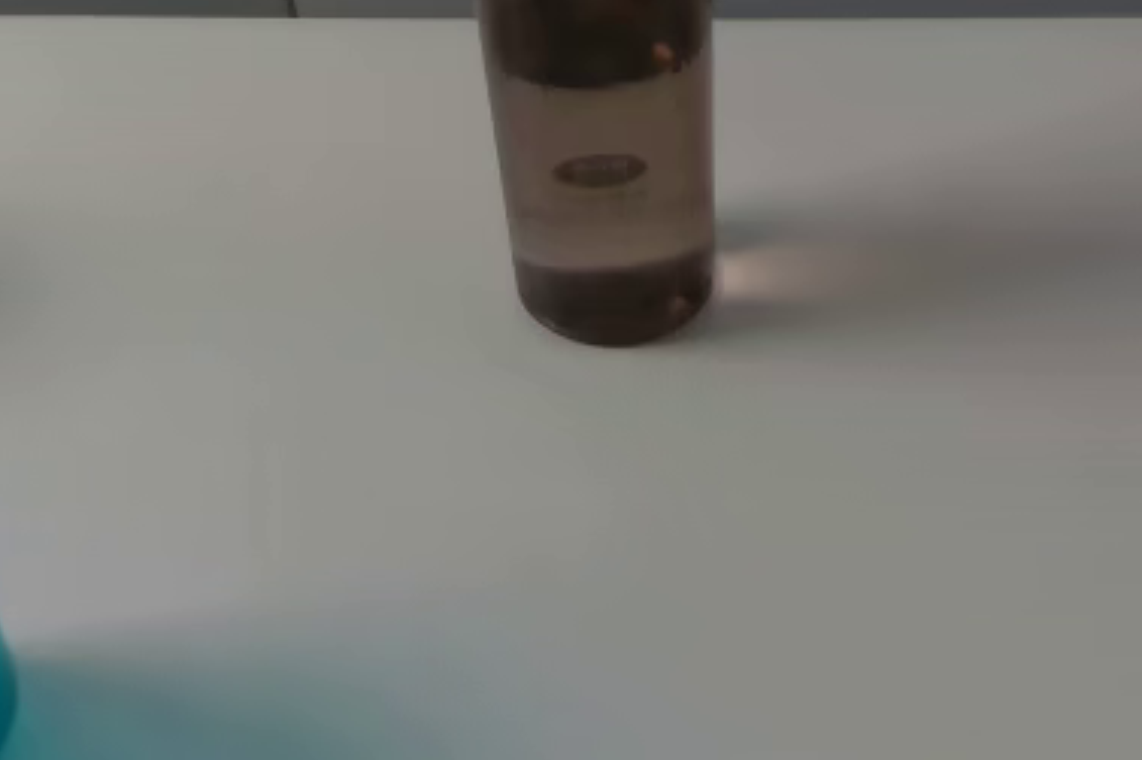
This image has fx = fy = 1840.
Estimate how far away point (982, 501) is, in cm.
50.6
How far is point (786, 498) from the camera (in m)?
0.51
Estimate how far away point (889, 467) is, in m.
0.52
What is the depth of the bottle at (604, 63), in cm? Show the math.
Physical span ≈ 6.2 cm
Edges: (485, 65), (709, 63)
Apparent span = sqrt((709 - 485)^2 + (65 - 63)^2) = 224 px
Depth = focal length * physical span / apparent span = 1840 * 6.2 / 224 = 50.9 cm
